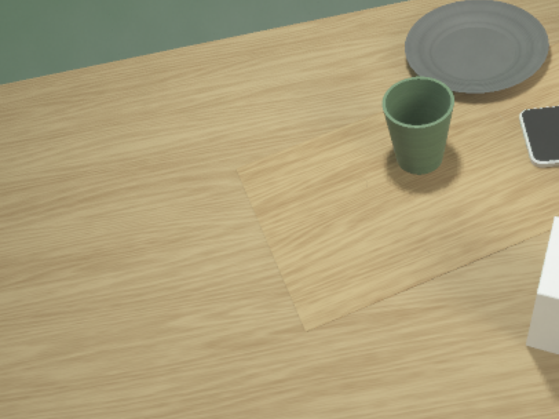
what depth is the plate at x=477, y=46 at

78.2 cm

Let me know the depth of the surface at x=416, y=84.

66.7 cm

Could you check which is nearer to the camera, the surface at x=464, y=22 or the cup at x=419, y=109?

the cup at x=419, y=109

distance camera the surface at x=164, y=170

76.0 cm

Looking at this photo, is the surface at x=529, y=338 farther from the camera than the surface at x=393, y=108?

nope

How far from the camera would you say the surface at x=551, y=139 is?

68.1 cm

